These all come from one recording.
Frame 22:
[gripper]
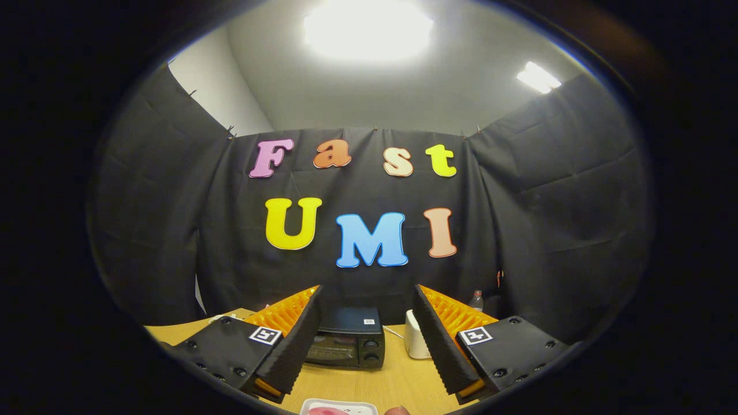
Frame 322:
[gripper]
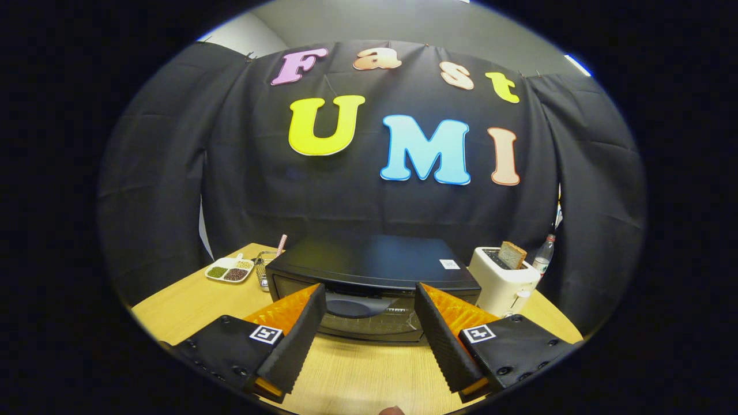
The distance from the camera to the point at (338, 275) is 23.9 centimetres.
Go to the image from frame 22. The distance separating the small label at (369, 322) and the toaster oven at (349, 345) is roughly 10.9 centimetres.
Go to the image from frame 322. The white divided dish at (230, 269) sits 44.0 centimetres from the camera.
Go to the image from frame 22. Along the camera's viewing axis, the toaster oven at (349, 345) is 36.0 centimetres out.
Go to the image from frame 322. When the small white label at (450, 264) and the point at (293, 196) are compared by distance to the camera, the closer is the small white label at (450, 264).
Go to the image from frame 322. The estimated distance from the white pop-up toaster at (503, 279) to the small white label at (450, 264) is 14.5 centimetres.
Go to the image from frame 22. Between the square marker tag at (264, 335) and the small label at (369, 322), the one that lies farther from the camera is the small label.
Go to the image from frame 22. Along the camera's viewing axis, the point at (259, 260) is 85.5 centimetres out.
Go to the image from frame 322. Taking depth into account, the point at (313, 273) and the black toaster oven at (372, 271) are 8.1 centimetres apart.
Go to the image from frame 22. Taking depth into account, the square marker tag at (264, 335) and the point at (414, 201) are 102.5 centimetres apart.
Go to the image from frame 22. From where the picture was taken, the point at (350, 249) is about 91.6 centimetres away.
